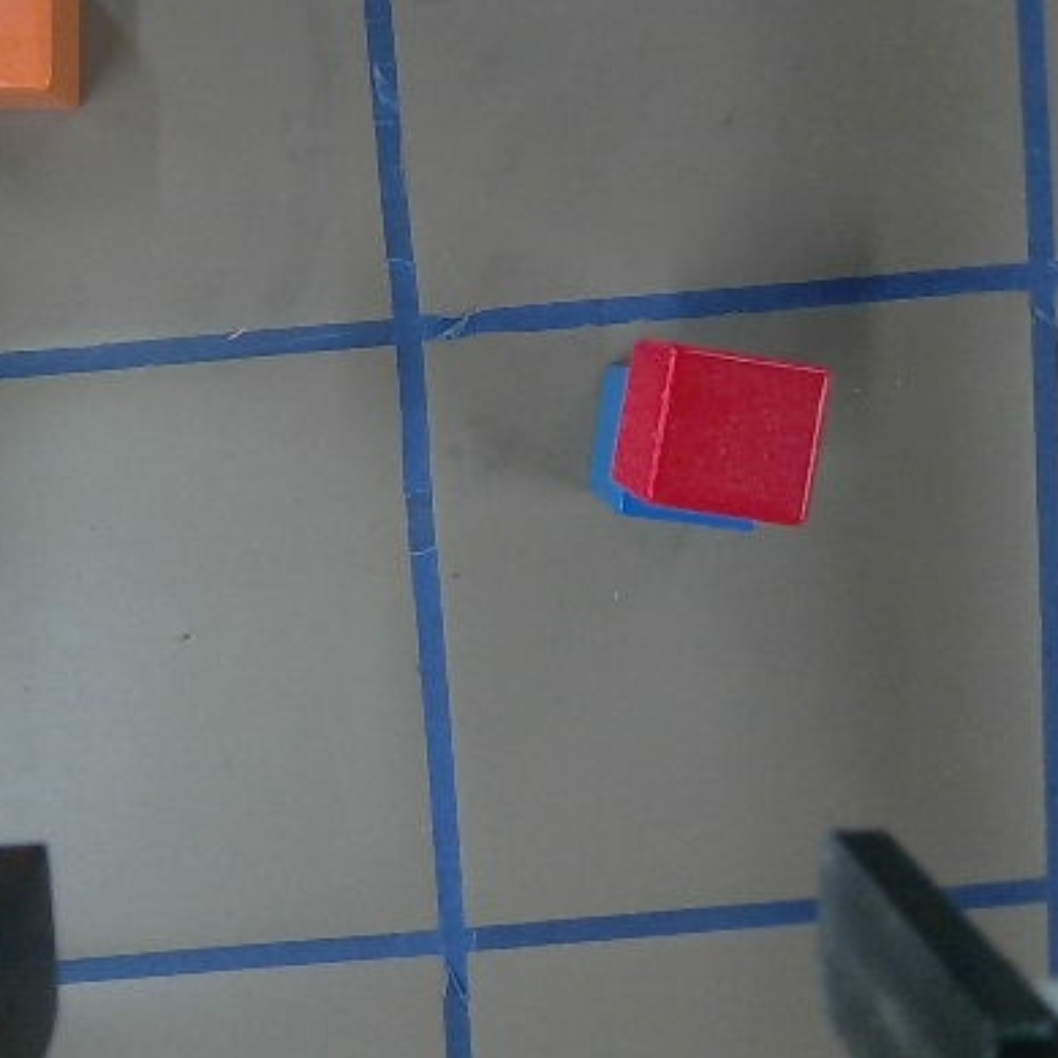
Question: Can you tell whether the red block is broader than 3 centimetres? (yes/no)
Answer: yes

